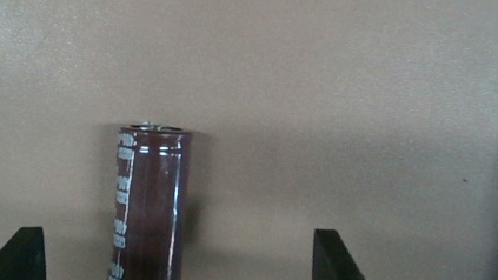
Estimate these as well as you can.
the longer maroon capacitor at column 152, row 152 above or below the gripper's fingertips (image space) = above
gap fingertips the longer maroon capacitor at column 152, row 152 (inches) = 1.5
